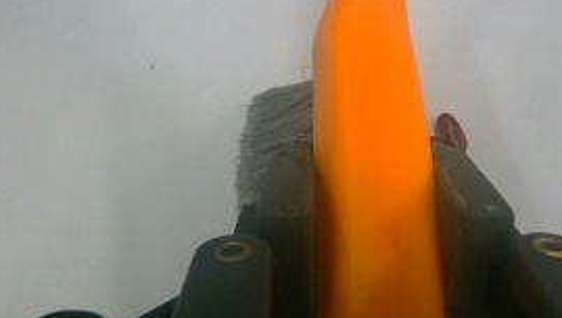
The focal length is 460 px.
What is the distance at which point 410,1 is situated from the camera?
174mm

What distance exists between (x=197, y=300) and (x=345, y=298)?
0.089 ft

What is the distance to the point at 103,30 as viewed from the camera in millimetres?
190

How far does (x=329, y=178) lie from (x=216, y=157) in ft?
0.258

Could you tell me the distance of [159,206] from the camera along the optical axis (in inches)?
6.14

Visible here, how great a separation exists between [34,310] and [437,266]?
12.9 centimetres

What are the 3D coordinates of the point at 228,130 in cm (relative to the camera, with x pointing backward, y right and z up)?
(-16.3, -1.8, 1.0)

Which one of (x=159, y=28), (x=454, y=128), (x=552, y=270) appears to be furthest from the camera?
(x=159, y=28)

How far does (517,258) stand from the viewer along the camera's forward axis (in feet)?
0.218

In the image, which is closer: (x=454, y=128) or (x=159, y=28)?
(x=454, y=128)

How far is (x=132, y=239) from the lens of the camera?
0.501ft

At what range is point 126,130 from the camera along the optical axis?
170 millimetres

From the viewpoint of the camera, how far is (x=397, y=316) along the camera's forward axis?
0.075 metres

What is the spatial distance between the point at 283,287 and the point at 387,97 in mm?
43

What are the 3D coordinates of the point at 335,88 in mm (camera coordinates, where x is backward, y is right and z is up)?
(-92, 11, 14)

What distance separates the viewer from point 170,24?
187mm

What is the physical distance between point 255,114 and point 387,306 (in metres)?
0.101

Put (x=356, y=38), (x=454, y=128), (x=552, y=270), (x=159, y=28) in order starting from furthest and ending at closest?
(x=159, y=28)
(x=454, y=128)
(x=356, y=38)
(x=552, y=270)

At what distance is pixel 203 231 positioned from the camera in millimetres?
150

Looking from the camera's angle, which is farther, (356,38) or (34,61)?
(34,61)

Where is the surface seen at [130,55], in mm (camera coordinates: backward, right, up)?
(-183, -57, 39)

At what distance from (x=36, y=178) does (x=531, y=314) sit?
0.162 meters
